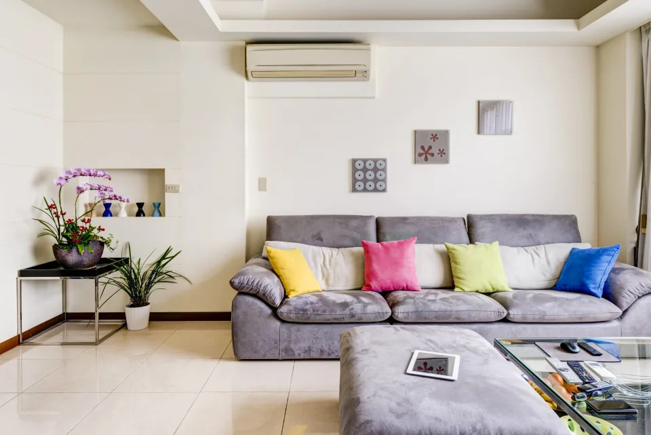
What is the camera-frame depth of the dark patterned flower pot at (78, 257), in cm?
328.5
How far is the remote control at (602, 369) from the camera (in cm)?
188.9
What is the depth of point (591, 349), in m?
2.111
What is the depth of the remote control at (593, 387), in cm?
171.6
